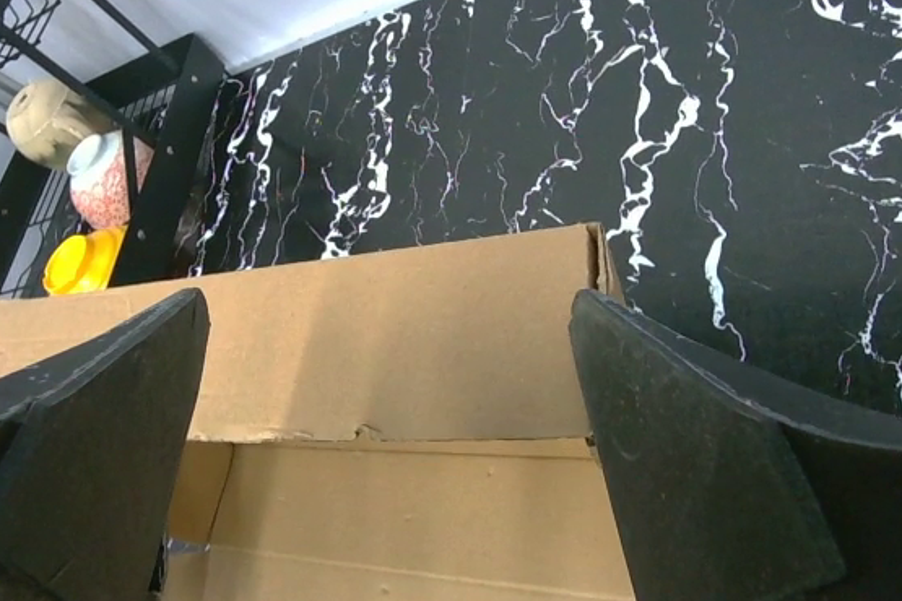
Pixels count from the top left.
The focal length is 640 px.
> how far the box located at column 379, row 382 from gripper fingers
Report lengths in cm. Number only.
4.4
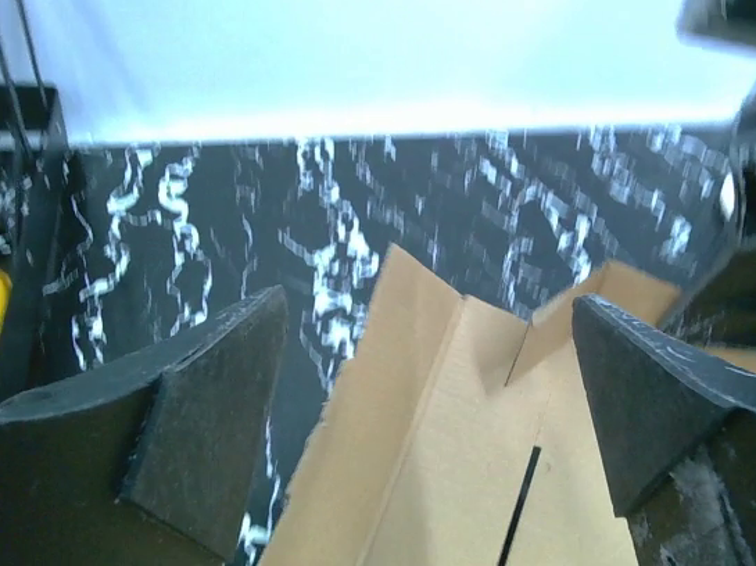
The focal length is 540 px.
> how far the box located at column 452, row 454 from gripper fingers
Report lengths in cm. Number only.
14.8
